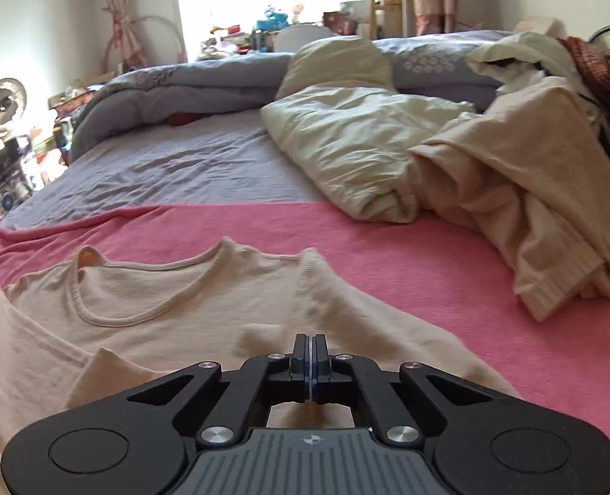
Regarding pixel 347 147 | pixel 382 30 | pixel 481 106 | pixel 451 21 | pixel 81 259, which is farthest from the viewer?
pixel 382 30

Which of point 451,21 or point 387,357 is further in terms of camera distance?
point 451,21

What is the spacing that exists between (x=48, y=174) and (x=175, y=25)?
1419 millimetres

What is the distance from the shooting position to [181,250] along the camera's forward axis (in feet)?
0.97

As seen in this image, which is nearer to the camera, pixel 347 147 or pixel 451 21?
pixel 347 147

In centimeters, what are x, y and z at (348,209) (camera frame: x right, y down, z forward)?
(4.5, -3.9, 32.0)

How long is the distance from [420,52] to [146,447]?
930 mm

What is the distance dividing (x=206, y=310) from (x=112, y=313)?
0.09 m

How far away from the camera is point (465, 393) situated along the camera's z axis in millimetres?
69

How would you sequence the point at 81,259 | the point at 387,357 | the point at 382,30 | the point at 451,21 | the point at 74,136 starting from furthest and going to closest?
the point at 382,30 > the point at 451,21 > the point at 74,136 > the point at 81,259 > the point at 387,357

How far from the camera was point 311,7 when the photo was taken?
2.22m

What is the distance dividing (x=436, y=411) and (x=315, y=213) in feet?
0.95

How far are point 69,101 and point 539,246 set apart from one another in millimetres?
2220

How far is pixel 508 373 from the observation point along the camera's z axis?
16.1 centimetres

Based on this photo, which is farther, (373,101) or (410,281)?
(373,101)

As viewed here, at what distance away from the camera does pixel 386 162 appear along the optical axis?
0.34 metres

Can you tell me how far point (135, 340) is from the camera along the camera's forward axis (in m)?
0.20

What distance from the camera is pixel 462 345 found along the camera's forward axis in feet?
0.56

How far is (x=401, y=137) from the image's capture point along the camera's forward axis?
14.46 inches

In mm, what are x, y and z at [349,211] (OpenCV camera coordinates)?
(45, -37, 321)

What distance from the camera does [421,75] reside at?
27.38 inches

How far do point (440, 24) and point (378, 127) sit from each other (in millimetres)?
1818

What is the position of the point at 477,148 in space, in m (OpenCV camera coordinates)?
(0.162, -0.096, 0.257)
